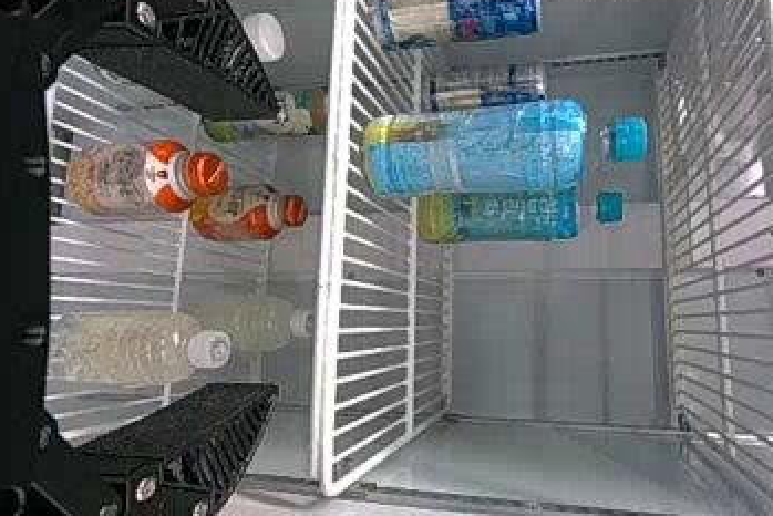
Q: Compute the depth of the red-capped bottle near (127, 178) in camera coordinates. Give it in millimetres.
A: Depth: 405 millimetres.
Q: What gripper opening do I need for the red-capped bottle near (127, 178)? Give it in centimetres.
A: Around 5.7 centimetres, I'd say.
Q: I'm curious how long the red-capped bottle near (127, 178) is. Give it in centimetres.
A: Roughly 14.2 centimetres.
